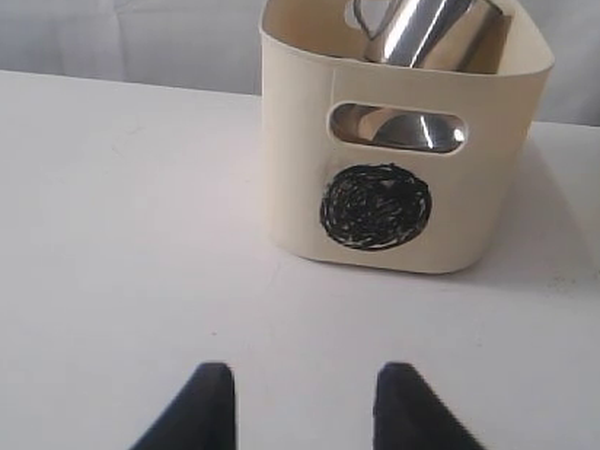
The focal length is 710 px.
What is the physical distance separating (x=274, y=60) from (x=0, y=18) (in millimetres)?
468

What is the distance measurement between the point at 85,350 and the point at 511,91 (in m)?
0.269

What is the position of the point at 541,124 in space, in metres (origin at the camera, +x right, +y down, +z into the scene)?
(0.246, -0.103, 0.737)

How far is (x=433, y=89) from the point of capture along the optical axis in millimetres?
387

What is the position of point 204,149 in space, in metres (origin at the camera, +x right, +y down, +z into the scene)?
(-0.082, -0.065, 0.614)

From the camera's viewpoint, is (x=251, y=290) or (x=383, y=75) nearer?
(x=383, y=75)

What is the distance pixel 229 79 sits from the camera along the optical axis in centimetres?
76.5

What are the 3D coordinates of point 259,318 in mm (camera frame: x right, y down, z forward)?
(-24, 55, 420)

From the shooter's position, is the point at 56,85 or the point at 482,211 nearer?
the point at 482,211

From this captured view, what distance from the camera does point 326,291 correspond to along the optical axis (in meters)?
0.449

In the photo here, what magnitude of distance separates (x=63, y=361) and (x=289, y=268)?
15.5cm

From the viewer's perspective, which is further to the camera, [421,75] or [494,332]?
[494,332]

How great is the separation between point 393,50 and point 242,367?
292 mm

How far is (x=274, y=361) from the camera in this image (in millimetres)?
389

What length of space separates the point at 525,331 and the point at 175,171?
0.965 ft

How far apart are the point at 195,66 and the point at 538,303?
0.454 m

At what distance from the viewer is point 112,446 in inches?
13.02

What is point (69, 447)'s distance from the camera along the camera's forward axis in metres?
0.328

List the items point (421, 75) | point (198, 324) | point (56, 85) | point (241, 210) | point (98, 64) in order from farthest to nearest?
1. point (98, 64)
2. point (56, 85)
3. point (241, 210)
4. point (198, 324)
5. point (421, 75)

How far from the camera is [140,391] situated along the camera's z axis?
362 millimetres

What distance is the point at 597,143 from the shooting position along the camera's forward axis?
709mm

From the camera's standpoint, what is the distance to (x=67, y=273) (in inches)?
17.42

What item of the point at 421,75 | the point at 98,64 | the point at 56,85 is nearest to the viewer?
the point at 421,75
